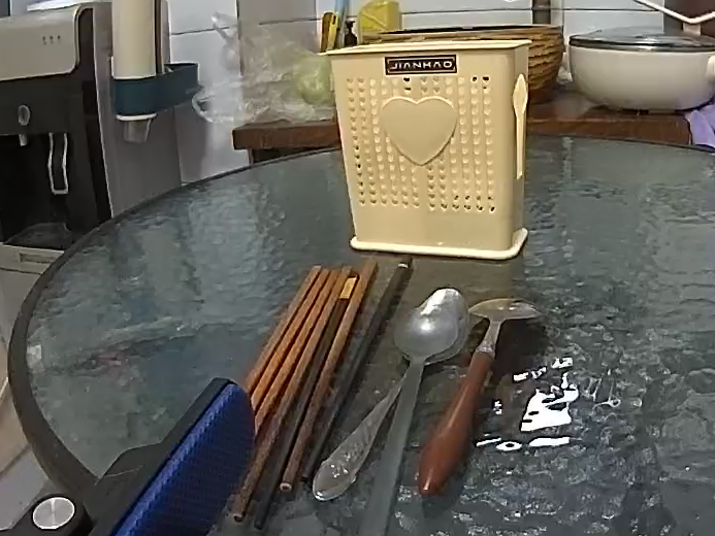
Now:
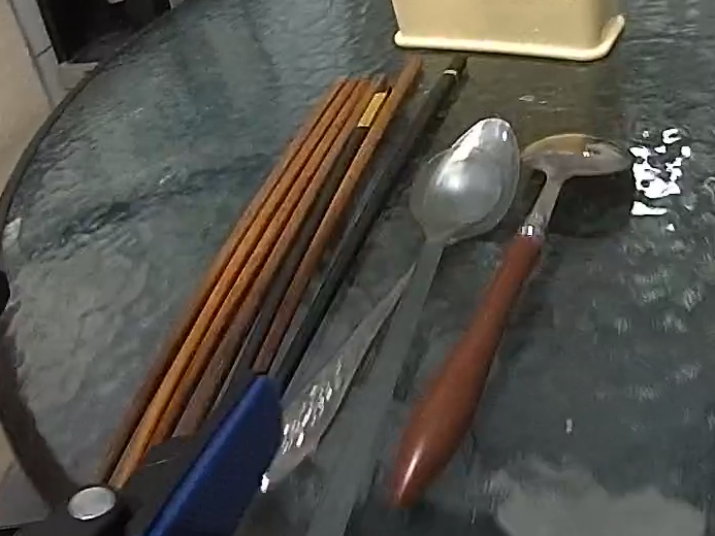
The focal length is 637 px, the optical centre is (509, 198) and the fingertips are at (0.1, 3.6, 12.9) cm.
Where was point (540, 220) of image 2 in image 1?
[490, 344]
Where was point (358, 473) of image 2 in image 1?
[390, 489]
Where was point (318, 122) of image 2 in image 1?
[307, 294]
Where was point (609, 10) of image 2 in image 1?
[517, 223]
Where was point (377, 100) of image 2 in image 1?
[350, 282]
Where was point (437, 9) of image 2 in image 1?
[389, 220]
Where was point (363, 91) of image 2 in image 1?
[337, 276]
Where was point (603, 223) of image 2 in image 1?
[524, 363]
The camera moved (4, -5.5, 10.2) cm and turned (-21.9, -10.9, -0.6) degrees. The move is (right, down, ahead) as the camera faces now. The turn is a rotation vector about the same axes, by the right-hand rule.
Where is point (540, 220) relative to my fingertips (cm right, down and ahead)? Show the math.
In image 1: (490, 344)
Lens distortion: small
Corrected for the turn = (490, 344) rotated by (21.9, 10.9, 0.6) degrees = (613, 97)
Parallax in y = 97 - 220 = -123 px
Pixels from centre = 97 - 198 = -101 px
Depth = (focal length * move down - pixels from centre * move ahead) / parallax = (637 * (-5.5) - (-101) * 10.2) / (-123) = (-3503.5 - (-1030.2)) / (-123) = -2473.3 / (-123) = 20.1 cm
Right of the camera = (x - centre x) * depth / focal length = (540 - 509) * 20.1 / 637 = 1.0 cm
Down from the camera = (y - centre y) * depth / focal length = (220 - 198) * 20.1 / 637 = 0.7 cm
From the fingertips = (right, down, depth) - fingertips = (1.0, 0.7, 20.1) - (0.1, 3.6, 12.9) = (0.9, -2.9, 7.2) cm
Would the fingertips close on that exact spot? no
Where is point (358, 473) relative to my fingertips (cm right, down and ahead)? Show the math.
In image 1: (390, 489)
Lens distortion: large, but it mostly cancels out here
Corrected for the turn = (390, 489) rotated by (21.9, 10.9, 0.6) degrees = (517, 224)
Parallax in y = 224 - 473 = -249 px
Pixels from centre = 224 - 198 = 26 px
Depth = (focal length * move down - pixels from centre * move ahead) / parallax = (637 * (-5.5) - 26 * 10.2) / (-249) = (-3503.5 - 265.2) / (-249) = -3768.7 / (-249) = 15.1 cm
Right of the camera ≈ -3.9 cm
Down from the camera ≈ 7.2 cm
From the fingertips = (right, down, depth) - fingertips = (-3.9, 7.2, 15.1) - (0.1, 3.6, 12.9) = (-4.0, 3.6, 2.2) cm
Would the fingertips close on that exact spot? no
